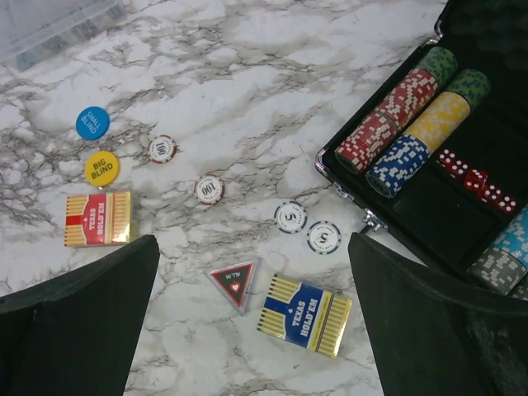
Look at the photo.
<question>What is the depth gap between the gripper fingertips and the black case at (x=433, y=219), along the approach direction only? No need to be exact.</question>
<answer>5 inches</answer>
<question>What is the depth gap between the gripper fingertips and the blue card box at (x=305, y=315), along the approach direction only? No need to be exact.</question>
<answer>2 inches</answer>
<question>What is the depth gap between the gripper fingertips and the red card box at (x=99, y=219), along the approach direction only? No need to be exact.</question>
<answer>7 inches</answer>
<question>left or right for the red card box at (x=99, y=219)</question>
<answer>left</answer>
<question>Quick one: is the blue card box at (x=305, y=315) leftward of the tool tip?</question>
<answer>no</answer>
<question>Which side would I find the black case at (x=433, y=219) on relative to my fingers, left or right?</question>
<answer>right</answer>
